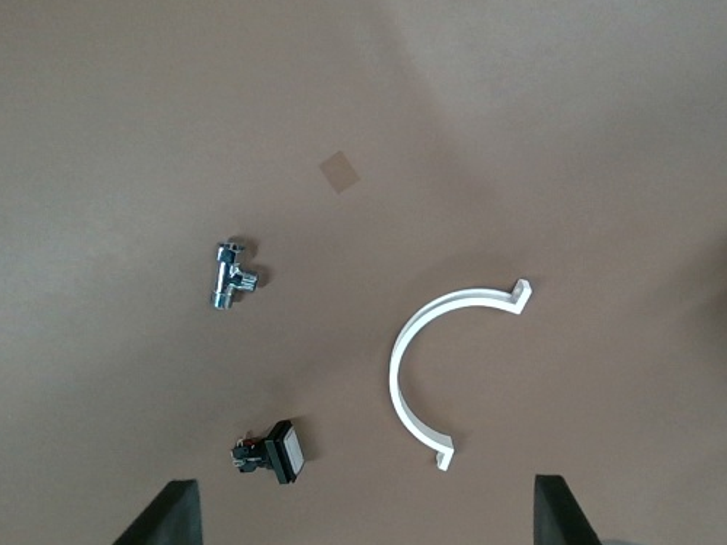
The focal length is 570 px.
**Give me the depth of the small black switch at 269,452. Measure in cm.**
about 51.7 cm

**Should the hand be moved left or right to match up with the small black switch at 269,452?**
left

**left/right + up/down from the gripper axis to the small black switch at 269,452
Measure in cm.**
left by 11.5 cm and down by 13.2 cm

